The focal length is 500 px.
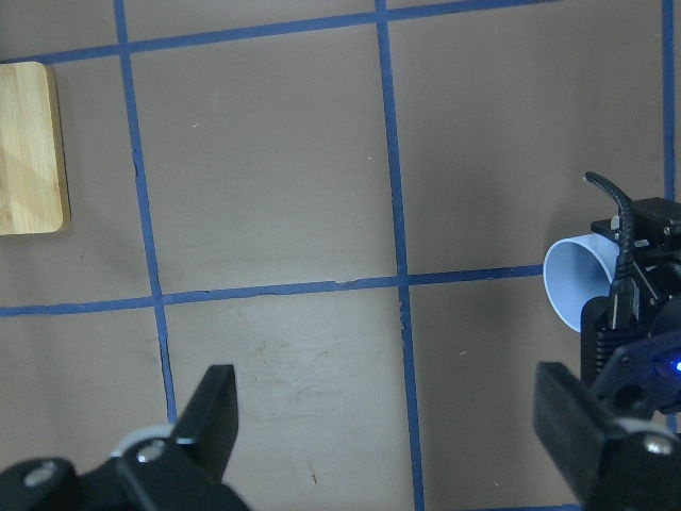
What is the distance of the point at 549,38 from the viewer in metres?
0.43

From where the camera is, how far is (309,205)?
0.46m

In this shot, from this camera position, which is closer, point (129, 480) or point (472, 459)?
point (129, 480)

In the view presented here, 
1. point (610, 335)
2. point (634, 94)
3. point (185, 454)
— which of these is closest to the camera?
point (185, 454)

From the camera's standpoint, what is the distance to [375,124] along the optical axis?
0.45m

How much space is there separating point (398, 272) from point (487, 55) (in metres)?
0.20

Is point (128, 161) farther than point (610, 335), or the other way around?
point (128, 161)

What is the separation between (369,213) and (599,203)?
204 mm

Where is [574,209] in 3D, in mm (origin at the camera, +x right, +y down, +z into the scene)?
(200, -40, 442)

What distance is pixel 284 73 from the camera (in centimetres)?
44.7

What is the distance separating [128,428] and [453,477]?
32.7 cm

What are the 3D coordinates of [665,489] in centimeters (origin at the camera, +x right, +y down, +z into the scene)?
(5.4, 4.0, 8.5)

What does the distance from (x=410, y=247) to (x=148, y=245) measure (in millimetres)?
248

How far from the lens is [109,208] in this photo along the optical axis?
0.47 metres

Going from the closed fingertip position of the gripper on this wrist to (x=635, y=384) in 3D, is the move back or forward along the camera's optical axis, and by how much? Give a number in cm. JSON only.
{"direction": "forward", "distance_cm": 11.0}

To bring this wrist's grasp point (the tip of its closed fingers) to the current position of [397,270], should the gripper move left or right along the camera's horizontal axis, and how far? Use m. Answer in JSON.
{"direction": "right", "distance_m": 0.033}

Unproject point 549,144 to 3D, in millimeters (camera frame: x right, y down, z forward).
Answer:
(176, -96, 437)

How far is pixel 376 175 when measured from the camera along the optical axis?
45.2 cm

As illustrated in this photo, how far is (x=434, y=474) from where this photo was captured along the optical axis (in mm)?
483

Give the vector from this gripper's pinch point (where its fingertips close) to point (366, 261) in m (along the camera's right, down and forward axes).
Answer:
(0.005, -0.031, 0.303)

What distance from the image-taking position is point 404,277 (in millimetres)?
461

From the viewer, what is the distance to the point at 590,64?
42.6cm

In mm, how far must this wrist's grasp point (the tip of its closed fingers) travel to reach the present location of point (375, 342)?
315

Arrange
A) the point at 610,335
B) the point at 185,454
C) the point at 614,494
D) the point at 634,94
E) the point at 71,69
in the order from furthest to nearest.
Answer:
the point at 71,69 → the point at 634,94 → the point at 610,335 → the point at 185,454 → the point at 614,494

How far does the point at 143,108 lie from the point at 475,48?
0.30m

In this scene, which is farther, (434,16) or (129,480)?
(434,16)

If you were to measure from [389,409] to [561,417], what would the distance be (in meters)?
0.37
